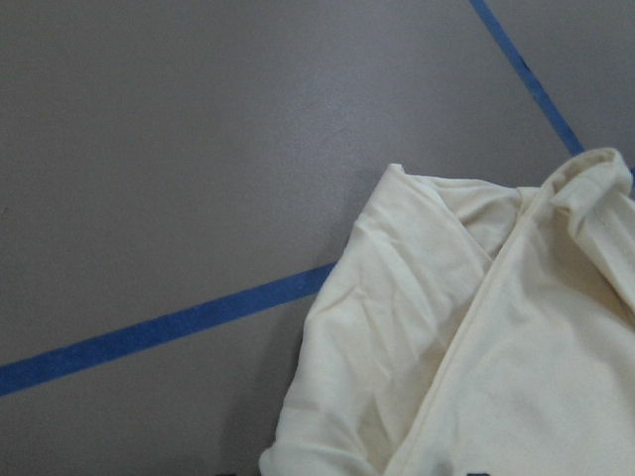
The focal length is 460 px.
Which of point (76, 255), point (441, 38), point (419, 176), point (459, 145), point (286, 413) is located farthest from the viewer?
point (441, 38)

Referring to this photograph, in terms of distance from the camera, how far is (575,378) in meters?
0.183

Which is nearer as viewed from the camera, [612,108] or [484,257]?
[484,257]

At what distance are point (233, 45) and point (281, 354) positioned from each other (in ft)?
0.500

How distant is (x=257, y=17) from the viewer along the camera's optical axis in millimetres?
238

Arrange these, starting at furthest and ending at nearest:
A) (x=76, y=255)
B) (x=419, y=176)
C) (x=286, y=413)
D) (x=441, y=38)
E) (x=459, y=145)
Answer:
(x=441, y=38) → (x=459, y=145) → (x=419, y=176) → (x=76, y=255) → (x=286, y=413)

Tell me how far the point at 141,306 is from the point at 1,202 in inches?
2.71

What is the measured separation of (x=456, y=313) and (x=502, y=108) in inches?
4.91

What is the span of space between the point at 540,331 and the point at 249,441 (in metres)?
0.120

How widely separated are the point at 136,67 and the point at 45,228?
0.086 meters

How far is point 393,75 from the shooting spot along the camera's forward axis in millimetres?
238

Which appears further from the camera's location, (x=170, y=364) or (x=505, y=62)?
(x=505, y=62)

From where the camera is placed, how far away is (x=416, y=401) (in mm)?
162

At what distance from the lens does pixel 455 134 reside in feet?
0.756

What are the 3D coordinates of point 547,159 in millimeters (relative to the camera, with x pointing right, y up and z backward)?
(116, 41, -234)

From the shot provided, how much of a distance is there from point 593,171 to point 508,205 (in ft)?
0.119

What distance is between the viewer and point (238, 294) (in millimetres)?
179

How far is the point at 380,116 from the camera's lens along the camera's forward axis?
0.742 feet

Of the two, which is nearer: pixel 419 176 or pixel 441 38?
pixel 419 176

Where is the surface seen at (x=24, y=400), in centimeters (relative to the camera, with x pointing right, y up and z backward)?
(-9.7, -5.3, -15.2)

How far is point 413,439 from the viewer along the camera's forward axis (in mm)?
152

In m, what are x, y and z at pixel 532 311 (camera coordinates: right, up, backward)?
(0.087, -0.029, -0.187)

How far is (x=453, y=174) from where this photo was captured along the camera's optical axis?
0.725 feet
